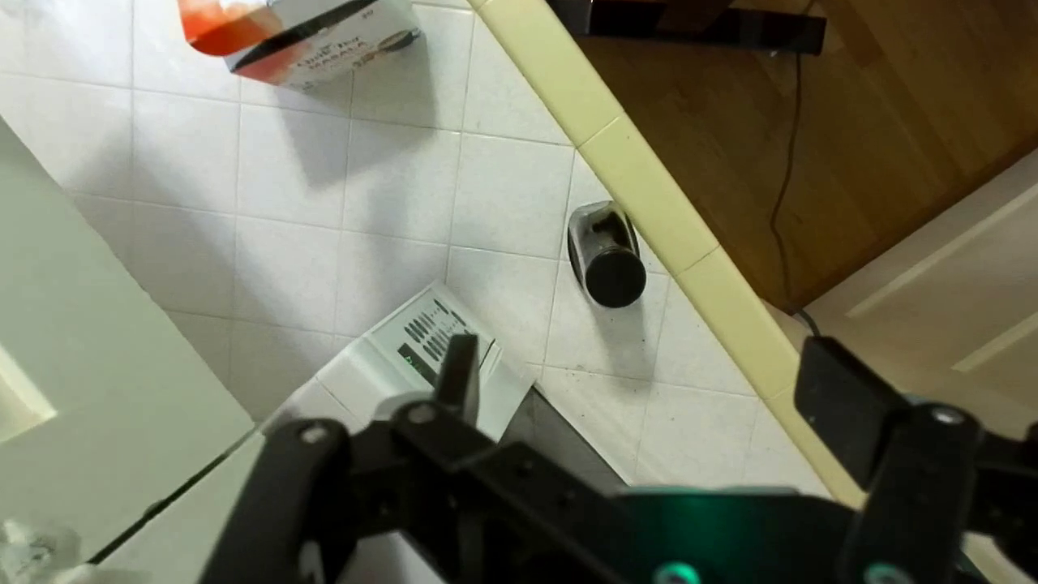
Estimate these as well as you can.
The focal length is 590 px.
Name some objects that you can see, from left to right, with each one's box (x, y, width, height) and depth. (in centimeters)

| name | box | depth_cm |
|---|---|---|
| white door | [0, 121, 252, 439] | 20.3 |
| orange and white box | [178, 0, 243, 91] | 44.8 |
| white appliance | [268, 282, 265, 158] | 38.7 |
| black pepper grinder | [568, 201, 78, 107] | 39.3 |
| white door | [807, 152, 231, 430] | 106.1 |

